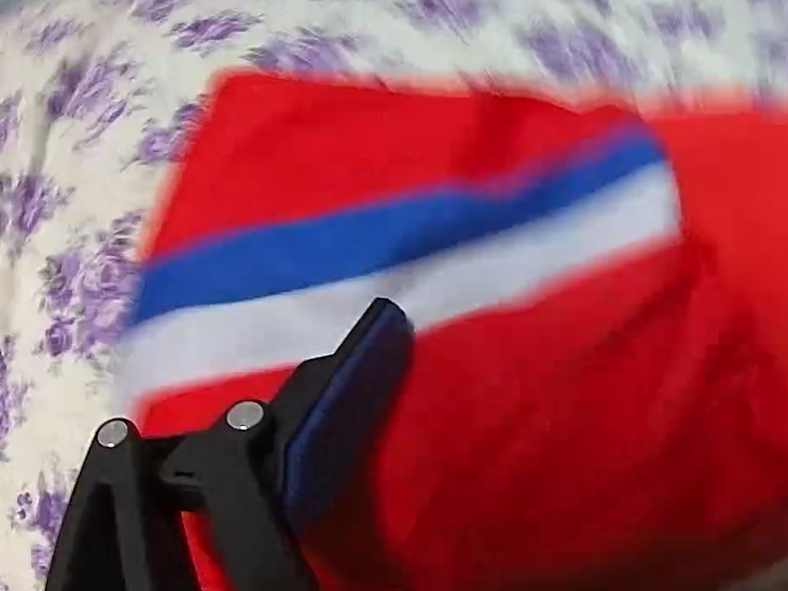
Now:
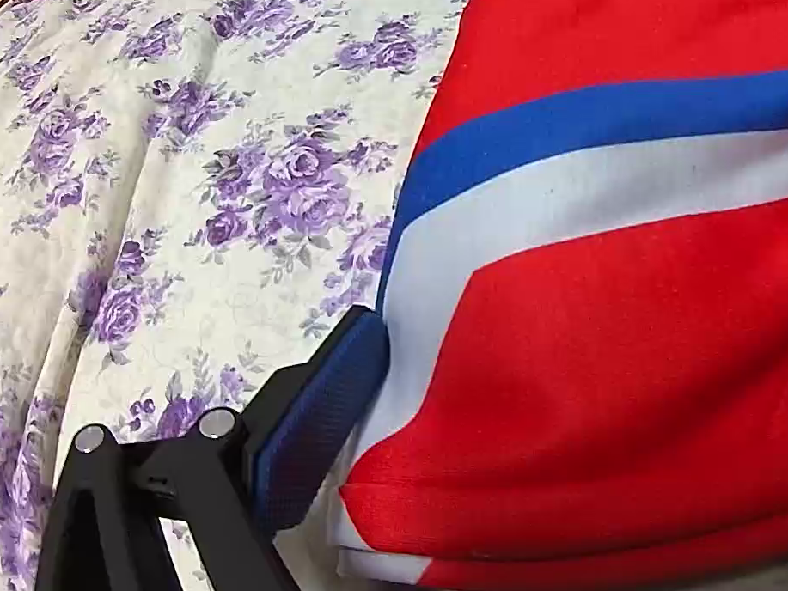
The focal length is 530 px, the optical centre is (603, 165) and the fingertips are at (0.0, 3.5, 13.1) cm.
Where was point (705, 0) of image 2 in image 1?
[405, 115]
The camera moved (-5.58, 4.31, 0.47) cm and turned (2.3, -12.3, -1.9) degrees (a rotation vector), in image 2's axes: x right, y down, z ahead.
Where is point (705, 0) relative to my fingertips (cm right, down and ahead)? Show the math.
Match in image 1: (405, 115)
Lens distortion: too large to triangulate
Depth ≈ 15.3 cm
Right of the camera ≈ 3.1 cm
Down from the camera ≈ -5.0 cm
Offset = (right, down, depth) - fingertips = (3.1, -5.0, 15.3) - (0.0, 3.5, 13.1) = (3.1, -8.5, 2.2) cm
Between the fingers? no
